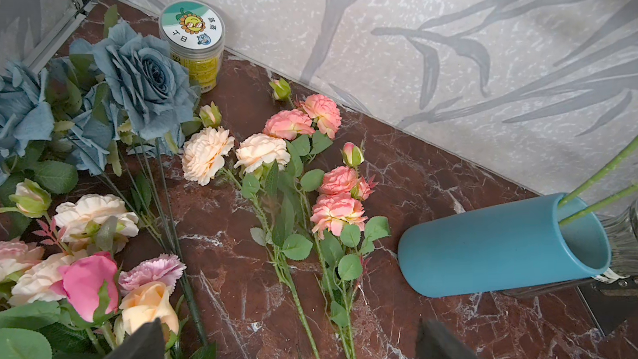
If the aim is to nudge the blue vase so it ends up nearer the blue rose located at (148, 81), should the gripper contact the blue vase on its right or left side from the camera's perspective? Right
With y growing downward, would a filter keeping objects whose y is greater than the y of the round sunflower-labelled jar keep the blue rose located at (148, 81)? Yes
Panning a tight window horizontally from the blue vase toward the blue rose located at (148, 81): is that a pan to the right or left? Left
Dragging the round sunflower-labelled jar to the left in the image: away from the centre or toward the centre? Away from the centre
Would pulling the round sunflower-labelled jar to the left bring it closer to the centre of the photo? No
